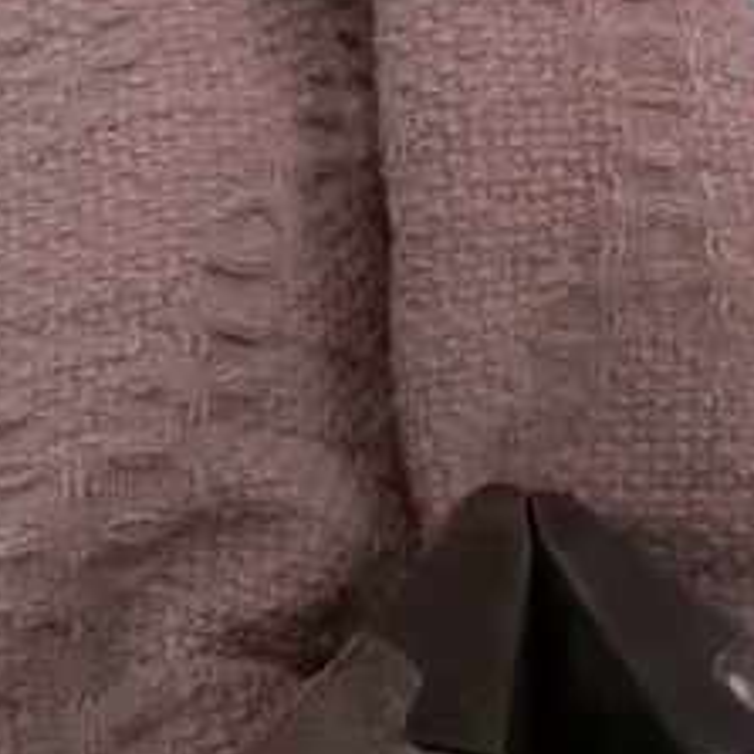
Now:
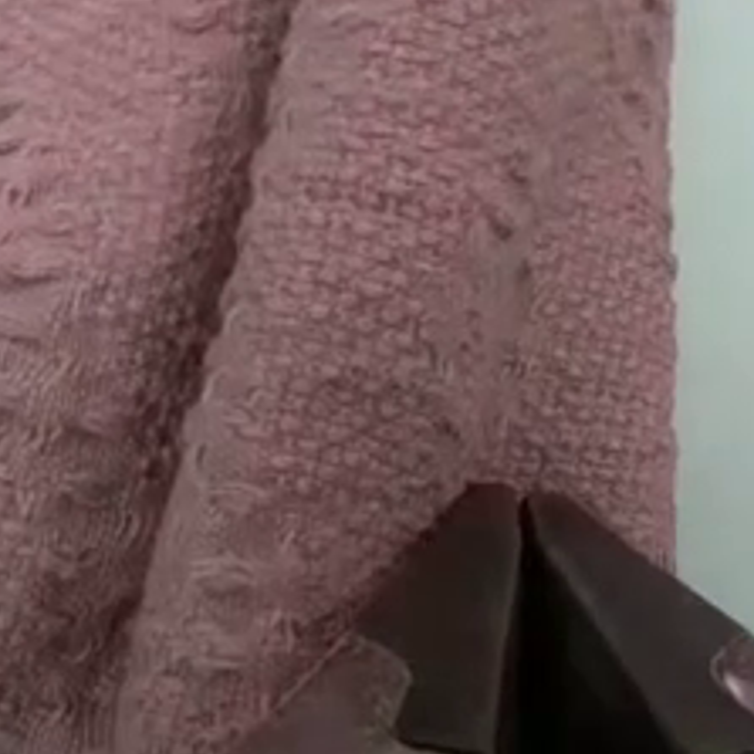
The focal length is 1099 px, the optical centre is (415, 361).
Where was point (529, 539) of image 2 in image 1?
on the gripper
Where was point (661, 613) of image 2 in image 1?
on the gripper
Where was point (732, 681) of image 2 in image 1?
on the gripper
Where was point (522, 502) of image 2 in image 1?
on the gripper
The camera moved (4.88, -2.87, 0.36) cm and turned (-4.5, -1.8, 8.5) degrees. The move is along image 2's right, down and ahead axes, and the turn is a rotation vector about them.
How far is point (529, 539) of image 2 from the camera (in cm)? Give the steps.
In image 1: it moves with the camera, so can't triangulate
Depth by eye ≈ 9.5 cm
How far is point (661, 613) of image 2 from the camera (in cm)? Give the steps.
In image 1: it moves with the camera, so can't triangulate
Depth by eye ≈ 7.8 cm
